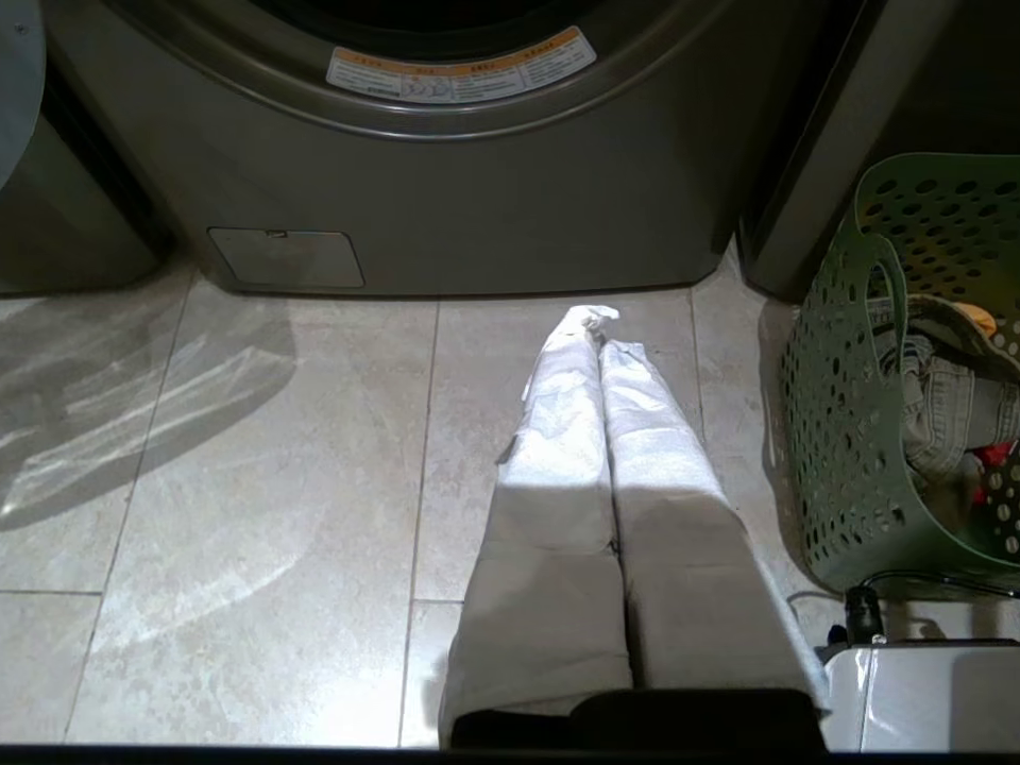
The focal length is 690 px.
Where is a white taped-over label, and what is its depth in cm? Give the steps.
Position in the image: (496, 78)
Opposite edges: (329, 82), (595, 58)
Span in the image = √((595 − 329)² + (82 − 58)²) = 267 px
True span ≈ 24.2 cm
Distance from the camera = focal length × true span ÷ span in the image = 690 × 24.2 ÷ 267 = 62.5 cm
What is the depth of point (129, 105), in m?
0.60
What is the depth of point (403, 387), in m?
0.85
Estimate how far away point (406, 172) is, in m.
0.69
